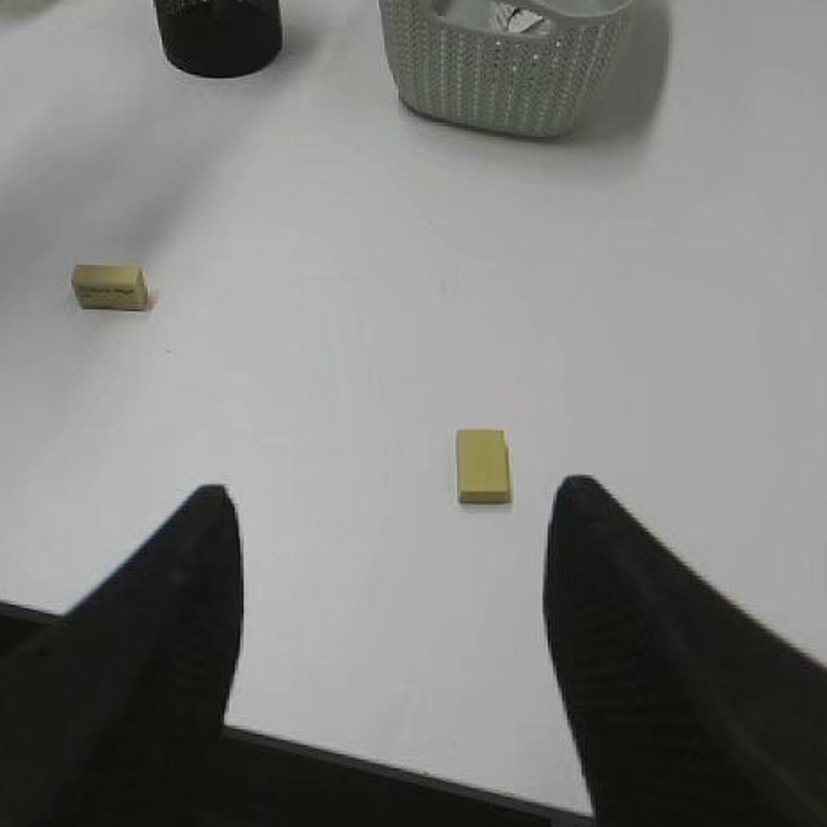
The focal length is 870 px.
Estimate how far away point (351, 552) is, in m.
0.362
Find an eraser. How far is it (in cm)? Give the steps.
Pixel: (484, 466)
Opposite edges: (483, 431), (483, 502)
Size in the image = 502 - 431 = 71 px
Physical size: about 3.2 cm
Depth = focal length * physical size / size in the image = 870 * 3.2 / 71 = 39.2 cm
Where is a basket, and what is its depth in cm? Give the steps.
Pixel: (468, 72)
Opposite edges: (388, 55), (619, 55)
Size in the image = 619 - 388 = 231 px
Physical size: about 13.2 cm
Depth = focal length * physical size / size in the image = 870 * 13.2 / 231 = 49.7 cm
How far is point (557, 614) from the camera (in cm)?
11.6
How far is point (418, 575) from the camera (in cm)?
35.7
